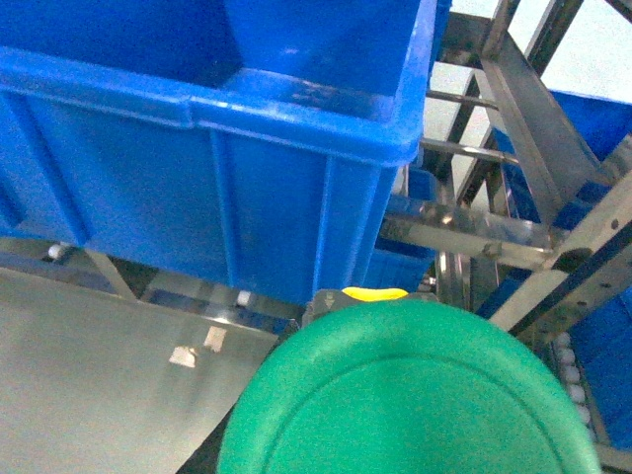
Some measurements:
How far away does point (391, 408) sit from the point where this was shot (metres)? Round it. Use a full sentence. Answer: The estimated depth of point (391, 408) from the camera is 0.08 metres.
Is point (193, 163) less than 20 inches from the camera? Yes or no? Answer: yes
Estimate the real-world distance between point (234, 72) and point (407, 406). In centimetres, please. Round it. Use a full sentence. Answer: Going straight from point (234, 72) to point (407, 406) covers 67 centimetres.
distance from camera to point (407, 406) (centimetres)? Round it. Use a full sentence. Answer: The distance between the lens and point (407, 406) is 8 centimetres.
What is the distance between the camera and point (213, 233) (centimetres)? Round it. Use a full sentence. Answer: Looking through the camera, point (213, 233) is about 28 centimetres away.
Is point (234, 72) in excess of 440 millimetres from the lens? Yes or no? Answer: yes
